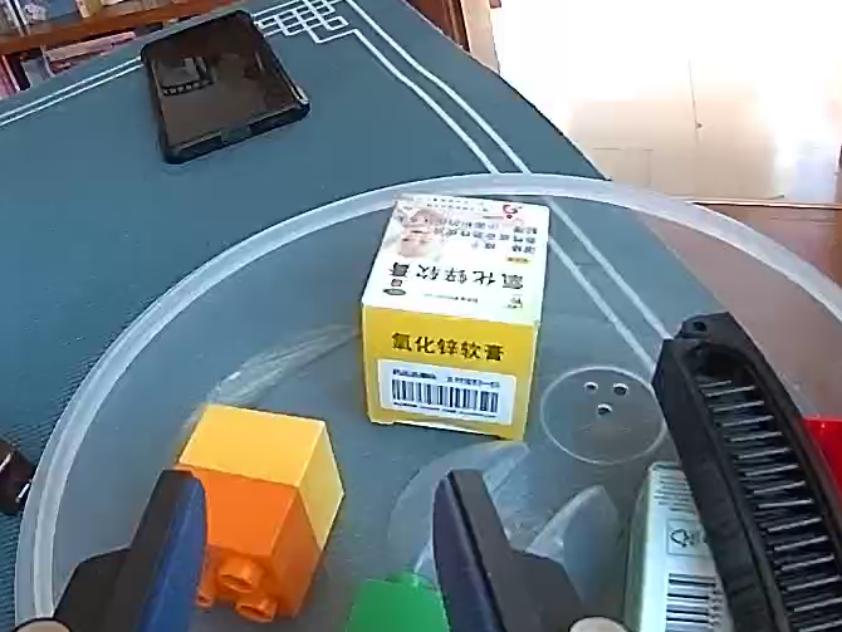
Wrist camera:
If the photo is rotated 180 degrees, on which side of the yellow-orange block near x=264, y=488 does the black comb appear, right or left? left
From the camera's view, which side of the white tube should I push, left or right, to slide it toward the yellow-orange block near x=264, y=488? right
